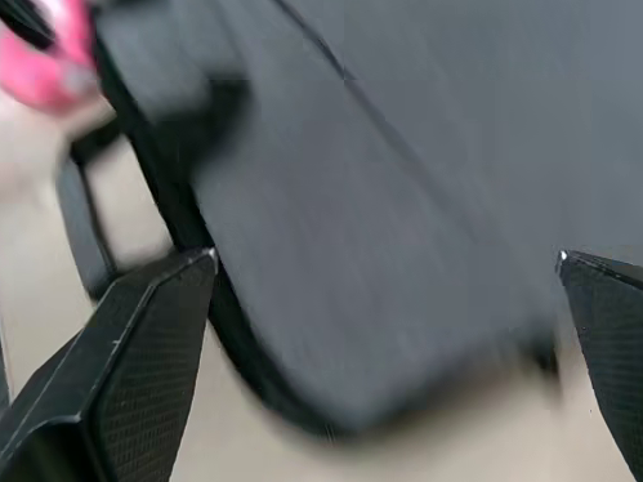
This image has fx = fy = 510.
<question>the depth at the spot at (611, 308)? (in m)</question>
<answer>Somewhere near 0.083 meters.</answer>
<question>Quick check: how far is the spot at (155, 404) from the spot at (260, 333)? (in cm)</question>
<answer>Around 11.4 centimeters.</answer>
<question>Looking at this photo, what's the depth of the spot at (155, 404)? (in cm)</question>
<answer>Estimated at 7.3 centimeters.</answer>
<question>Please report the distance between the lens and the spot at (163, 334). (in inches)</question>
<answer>Estimated at 3.0 inches.</answer>
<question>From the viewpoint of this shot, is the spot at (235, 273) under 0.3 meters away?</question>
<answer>Yes.</answer>
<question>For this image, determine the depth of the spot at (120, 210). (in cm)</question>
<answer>About 25.1 centimeters from the camera.</answer>
